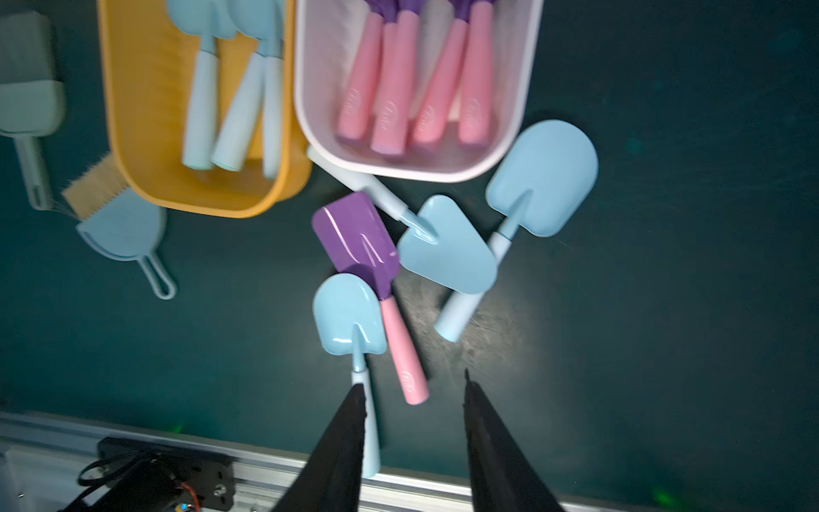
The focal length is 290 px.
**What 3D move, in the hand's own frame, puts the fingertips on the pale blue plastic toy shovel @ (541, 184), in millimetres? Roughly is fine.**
113 millimetres to the right, then 20 millimetres up, then 183 millimetres forward

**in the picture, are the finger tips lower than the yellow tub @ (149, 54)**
yes

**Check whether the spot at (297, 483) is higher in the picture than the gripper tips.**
no

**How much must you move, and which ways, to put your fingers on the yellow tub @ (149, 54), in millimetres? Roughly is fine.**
237 millimetres to the left, then 115 millimetres up, then 237 millimetres forward

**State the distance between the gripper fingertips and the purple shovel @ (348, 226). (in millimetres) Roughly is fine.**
197 millimetres

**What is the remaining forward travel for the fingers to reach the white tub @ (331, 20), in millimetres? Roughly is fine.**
216 millimetres

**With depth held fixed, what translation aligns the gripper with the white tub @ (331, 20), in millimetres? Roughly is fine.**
64 millimetres to the left, then 134 millimetres up

